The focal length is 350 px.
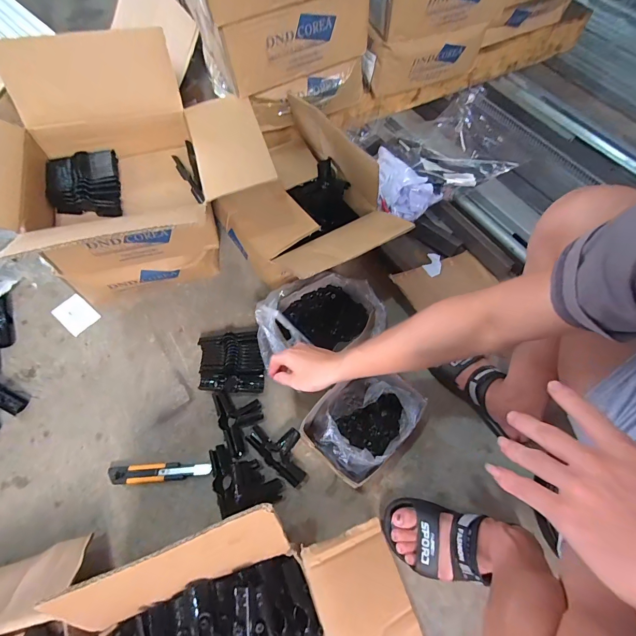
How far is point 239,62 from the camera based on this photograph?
67.9cm

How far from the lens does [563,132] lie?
102.5 cm

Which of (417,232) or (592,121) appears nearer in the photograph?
(417,232)

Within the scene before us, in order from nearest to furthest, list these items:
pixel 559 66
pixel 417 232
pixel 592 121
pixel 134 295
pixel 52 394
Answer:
pixel 52 394 < pixel 134 295 < pixel 417 232 < pixel 592 121 < pixel 559 66

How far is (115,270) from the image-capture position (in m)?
0.720

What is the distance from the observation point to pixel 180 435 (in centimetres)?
69.3

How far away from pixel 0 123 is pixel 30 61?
12.8cm

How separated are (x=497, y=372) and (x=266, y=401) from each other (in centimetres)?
46.3

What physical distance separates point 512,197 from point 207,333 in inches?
32.55

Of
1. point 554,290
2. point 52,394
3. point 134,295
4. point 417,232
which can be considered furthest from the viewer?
point 417,232

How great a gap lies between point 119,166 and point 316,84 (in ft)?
1.574

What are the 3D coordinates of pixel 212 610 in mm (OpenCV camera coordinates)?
(-132, 367, 443)

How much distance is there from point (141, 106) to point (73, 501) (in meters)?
0.773

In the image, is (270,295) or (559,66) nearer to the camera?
(270,295)

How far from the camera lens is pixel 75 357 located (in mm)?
765

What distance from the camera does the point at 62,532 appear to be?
62.1 cm

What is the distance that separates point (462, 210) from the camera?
91.5 centimetres

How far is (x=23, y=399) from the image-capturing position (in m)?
0.711

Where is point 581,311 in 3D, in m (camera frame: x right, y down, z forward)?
(0.239, -0.006, 0.320)

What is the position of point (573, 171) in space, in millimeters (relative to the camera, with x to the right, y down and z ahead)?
(691, -398, 958)

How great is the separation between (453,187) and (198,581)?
0.935 m

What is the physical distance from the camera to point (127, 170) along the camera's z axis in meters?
0.790

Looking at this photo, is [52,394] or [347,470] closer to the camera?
[347,470]
